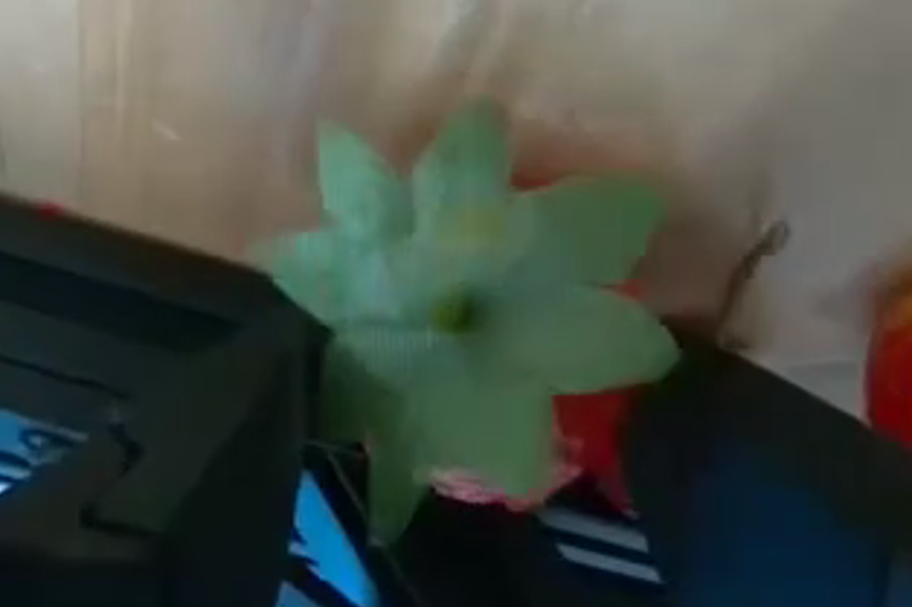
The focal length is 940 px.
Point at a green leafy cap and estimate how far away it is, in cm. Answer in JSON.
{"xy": [483, 326], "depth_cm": 9.3}
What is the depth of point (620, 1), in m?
0.08
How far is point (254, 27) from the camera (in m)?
0.09
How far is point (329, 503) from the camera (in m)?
0.11
